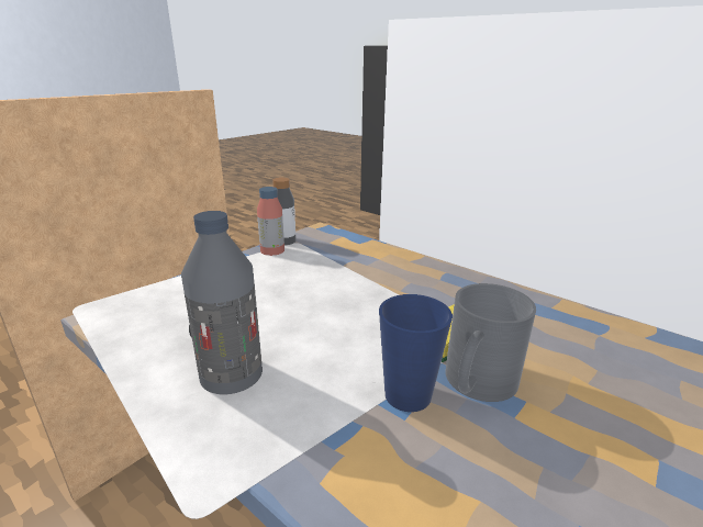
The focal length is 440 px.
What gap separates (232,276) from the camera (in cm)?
40.7

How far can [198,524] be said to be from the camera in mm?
1014

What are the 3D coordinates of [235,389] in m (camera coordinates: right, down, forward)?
(-0.121, 0.131, 0.454)

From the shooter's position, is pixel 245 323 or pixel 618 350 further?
pixel 618 350

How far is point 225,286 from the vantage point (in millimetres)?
403

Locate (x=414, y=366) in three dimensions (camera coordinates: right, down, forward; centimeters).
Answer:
(5.8, 9.5, 40.2)

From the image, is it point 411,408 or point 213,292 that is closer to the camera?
point 213,292

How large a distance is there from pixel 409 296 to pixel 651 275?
0.58 metres

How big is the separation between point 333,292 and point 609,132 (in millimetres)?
546

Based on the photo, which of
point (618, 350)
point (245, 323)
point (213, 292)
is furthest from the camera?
point (618, 350)

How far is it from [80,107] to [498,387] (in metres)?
0.88

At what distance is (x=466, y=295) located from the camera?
0.48 m

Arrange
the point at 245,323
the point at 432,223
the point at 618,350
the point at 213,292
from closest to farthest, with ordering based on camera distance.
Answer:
the point at 213,292 → the point at 245,323 → the point at 618,350 → the point at 432,223

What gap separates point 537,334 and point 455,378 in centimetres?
16.6

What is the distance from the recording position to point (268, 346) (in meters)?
0.53

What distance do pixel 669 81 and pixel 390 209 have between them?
23.44 inches

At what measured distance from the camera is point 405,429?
1.361 ft

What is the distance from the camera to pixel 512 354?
42.6 centimetres

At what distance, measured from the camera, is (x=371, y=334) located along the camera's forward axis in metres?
0.56

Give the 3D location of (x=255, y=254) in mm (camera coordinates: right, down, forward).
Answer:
(-171, -17, 775)

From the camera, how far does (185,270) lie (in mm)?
412

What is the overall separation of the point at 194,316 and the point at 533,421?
1.130ft
